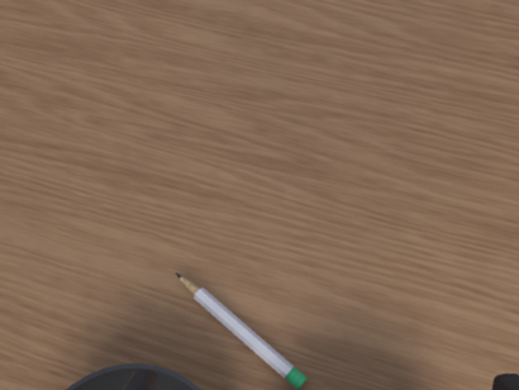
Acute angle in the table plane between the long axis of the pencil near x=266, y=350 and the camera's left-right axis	41 degrees
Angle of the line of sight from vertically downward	24 degrees
